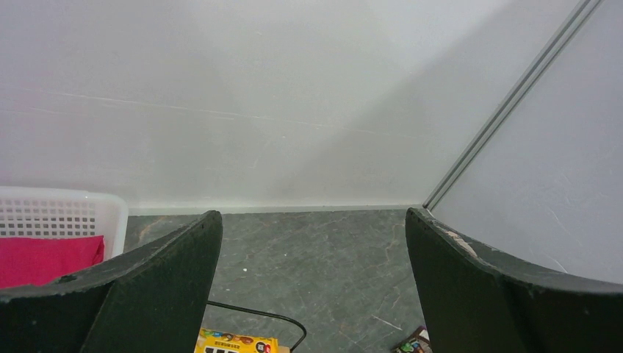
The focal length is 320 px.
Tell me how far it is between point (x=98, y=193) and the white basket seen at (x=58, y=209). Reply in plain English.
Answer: Around 2.4 inches.
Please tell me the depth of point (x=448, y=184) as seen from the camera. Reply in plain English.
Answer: 39.2 inches, roughly.
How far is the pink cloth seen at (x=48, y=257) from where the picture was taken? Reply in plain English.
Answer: 18.2 inches from the camera.
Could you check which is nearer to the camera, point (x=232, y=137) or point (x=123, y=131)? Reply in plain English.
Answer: The closer one is point (x=123, y=131).
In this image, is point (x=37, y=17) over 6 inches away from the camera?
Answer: Yes.
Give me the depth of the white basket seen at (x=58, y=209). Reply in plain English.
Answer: Its depth is about 19.6 inches.
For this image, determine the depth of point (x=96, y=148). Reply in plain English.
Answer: Approximately 21.5 inches.
